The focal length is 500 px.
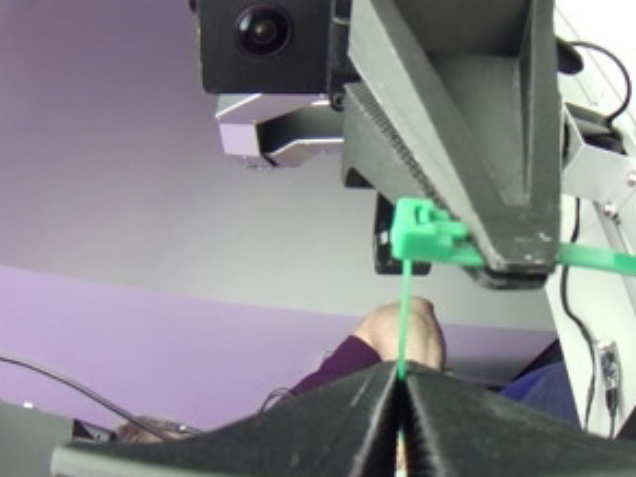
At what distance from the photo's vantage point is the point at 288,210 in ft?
5.36

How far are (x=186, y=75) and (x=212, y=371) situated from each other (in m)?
1.21

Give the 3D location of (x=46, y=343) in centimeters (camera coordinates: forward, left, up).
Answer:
(139.0, 87.9, -32.2)

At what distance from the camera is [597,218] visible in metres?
0.44

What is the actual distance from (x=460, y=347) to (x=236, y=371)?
2.380 ft

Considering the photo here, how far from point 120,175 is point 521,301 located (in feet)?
4.70

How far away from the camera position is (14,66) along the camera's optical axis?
181.1 cm

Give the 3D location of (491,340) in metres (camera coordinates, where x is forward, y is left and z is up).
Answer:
(1.532, -0.562, -0.340)

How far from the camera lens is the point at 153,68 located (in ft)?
6.40

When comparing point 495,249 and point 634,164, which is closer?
point 495,249

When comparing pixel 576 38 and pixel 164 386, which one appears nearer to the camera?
pixel 576 38

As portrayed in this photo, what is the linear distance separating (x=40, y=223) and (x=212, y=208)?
0.58 meters

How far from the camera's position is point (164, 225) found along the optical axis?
150.7 centimetres

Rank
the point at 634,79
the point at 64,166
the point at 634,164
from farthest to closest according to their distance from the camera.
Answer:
the point at 64,166, the point at 634,79, the point at 634,164

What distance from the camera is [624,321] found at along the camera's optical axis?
385 mm

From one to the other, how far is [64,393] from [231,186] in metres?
0.91

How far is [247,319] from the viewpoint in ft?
4.65

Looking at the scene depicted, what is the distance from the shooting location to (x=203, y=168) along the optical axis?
167.2cm

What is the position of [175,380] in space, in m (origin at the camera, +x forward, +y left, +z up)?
(1.491, 0.465, -0.442)

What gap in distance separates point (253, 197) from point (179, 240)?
0.975 feet

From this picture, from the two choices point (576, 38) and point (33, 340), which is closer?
point (576, 38)

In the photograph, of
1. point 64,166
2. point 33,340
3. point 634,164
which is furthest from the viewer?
point 64,166

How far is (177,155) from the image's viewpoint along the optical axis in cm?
168.6
